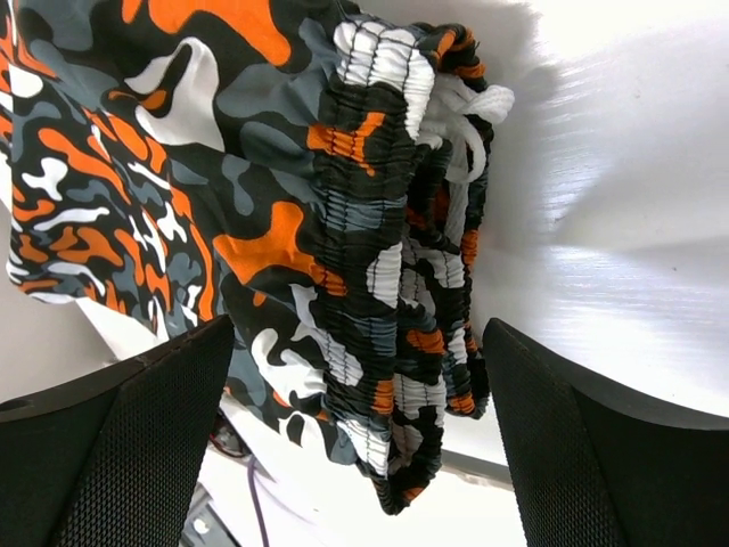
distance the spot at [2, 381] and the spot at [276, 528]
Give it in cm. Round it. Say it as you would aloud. Forty-five centimetres
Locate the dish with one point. No dish visible
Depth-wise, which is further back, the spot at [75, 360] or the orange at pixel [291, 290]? Not in view
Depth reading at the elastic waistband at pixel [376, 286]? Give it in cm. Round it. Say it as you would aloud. Thirteen centimetres
